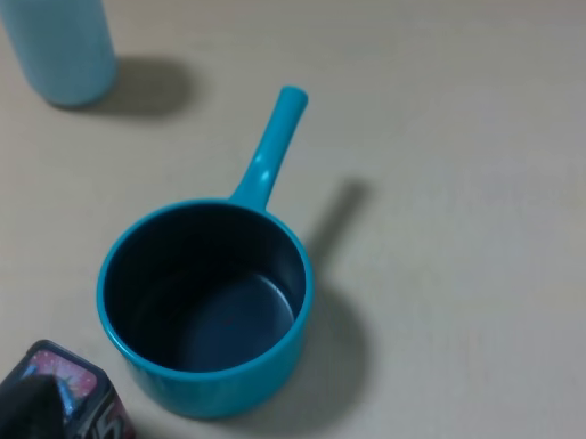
Going by depth from the camera, is the counter at (490, 193) the nearer one relative to the dark box at (81, 415)?
=> No.
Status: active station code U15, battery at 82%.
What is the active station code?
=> The active station code is U15.
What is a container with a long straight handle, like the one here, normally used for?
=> It is normally used for scooping, holding or pouring liquids.
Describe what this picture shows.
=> A teal pot-shaped container with a long handle stands on a pale surface, with part of a light blue container and a dark box with a colourful picture near the left edge.
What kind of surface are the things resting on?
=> A plain, pale flat surface
